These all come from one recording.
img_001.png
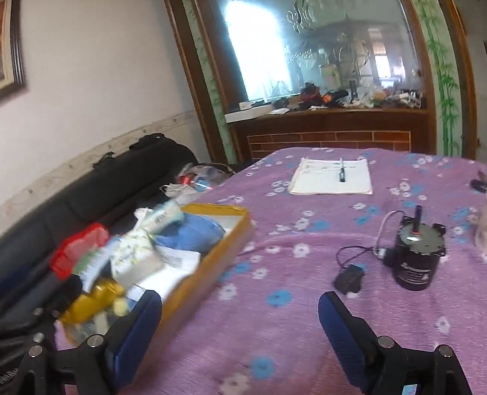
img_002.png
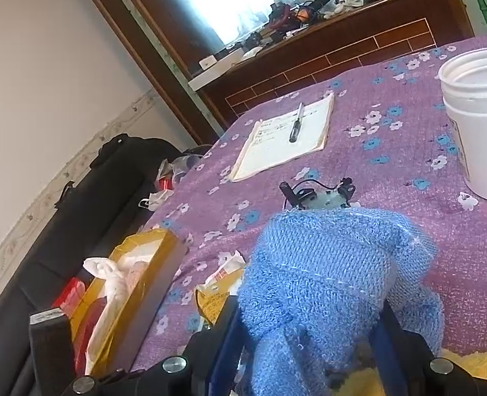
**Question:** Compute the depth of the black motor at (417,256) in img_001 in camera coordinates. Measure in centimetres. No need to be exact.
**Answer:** That's 18 cm.

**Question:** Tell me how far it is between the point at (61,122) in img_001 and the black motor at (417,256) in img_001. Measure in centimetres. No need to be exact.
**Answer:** Roughly 162 cm in a straight line.

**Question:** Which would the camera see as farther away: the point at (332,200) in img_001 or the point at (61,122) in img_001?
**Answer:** It would be the point at (61,122) in img_001.

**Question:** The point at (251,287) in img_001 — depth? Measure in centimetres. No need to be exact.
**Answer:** Looks like 27 cm.

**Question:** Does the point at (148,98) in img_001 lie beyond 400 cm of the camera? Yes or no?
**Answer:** no

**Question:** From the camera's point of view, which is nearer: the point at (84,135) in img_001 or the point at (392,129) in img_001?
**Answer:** Looks like the point at (392,129) in img_001.

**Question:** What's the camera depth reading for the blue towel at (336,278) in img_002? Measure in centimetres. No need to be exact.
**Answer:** Somewhere near 9 cm.

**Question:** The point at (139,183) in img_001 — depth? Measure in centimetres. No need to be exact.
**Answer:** I'd say 125 cm.

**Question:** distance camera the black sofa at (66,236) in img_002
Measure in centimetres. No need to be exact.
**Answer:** 125 cm or so.

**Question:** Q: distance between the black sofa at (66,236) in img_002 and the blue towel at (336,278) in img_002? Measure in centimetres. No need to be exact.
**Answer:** I'd say 143 cm.

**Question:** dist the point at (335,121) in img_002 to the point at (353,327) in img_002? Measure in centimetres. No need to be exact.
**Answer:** My estimate is 43 cm.

